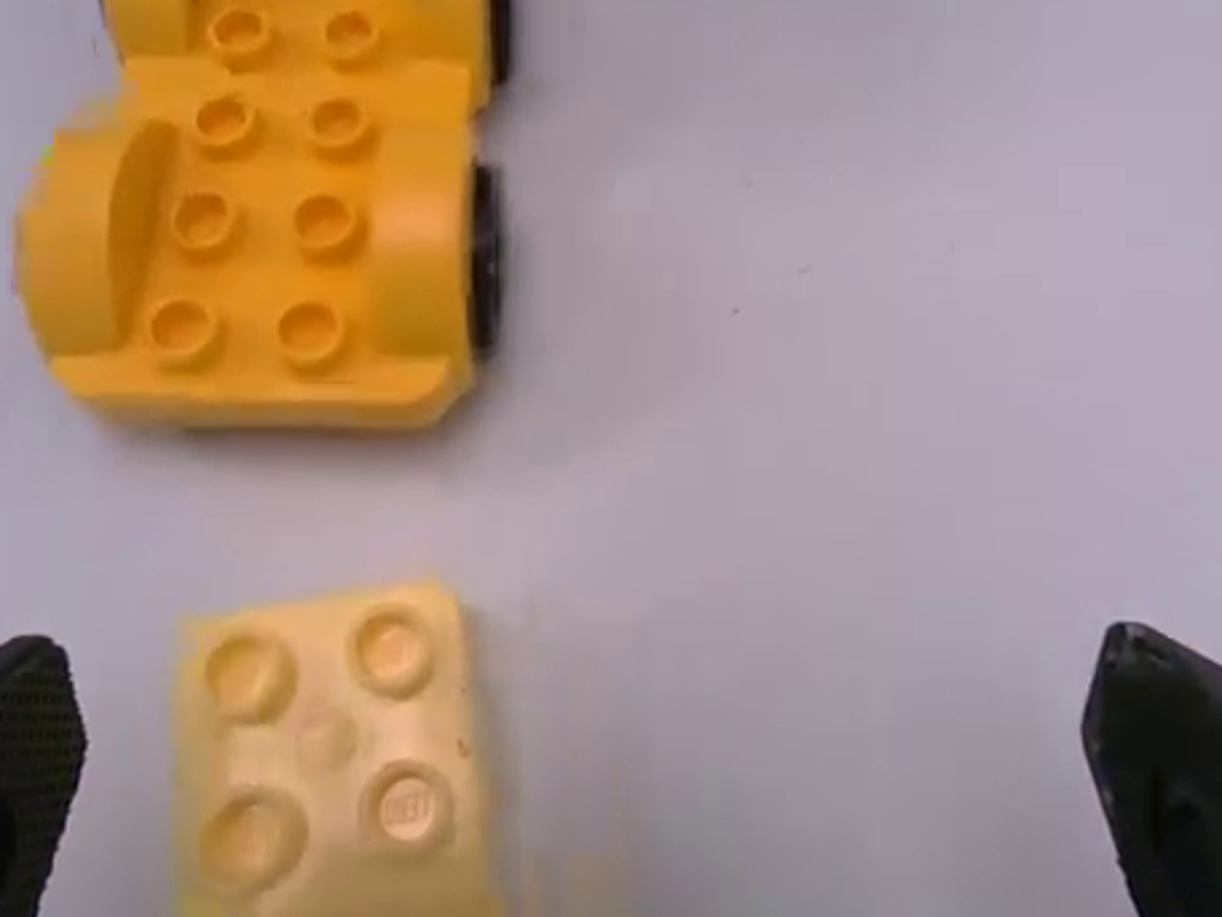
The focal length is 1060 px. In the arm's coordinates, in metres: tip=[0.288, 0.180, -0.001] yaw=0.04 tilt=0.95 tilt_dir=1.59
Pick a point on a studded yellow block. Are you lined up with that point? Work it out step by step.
Studded yellow block: pixel (333, 805)
Spot straight below the gripper: (572, 746)
Gap right in the picture ≈ -0.026 m
Gap up in the picture ≈ -0.008 m
Picture right, in the arm's axes = (cos(yaw), sin(yaw)) = (cos(0.04), sin(0.04)) = (0.999, 0.040)
Picture up, in the arm's axes = (-sin(yaw), cos(yaw)) = (-0.040, 0.999)
Move = gap right × picture right + gap up × picture up = -0.026 × (0.999, 0.040) + (-0.008) × (-0.040, 0.999) = (-0.026, -0.009) m
Target = tip + move = (0.288, 0.180) + (-0.026, -0.009) = (0.262, 0.171) m
Length of the move = √((-0.026)² + (-0.009)²) = 0.028 m
Lined up (within 0.02 m)? 0.028 ≥ 0.02, so no
